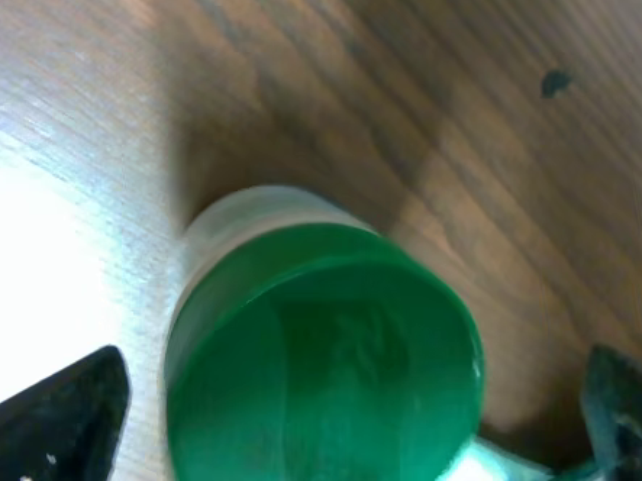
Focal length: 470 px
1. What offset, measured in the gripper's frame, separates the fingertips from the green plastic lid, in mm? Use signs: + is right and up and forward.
(-5, 8, -2)
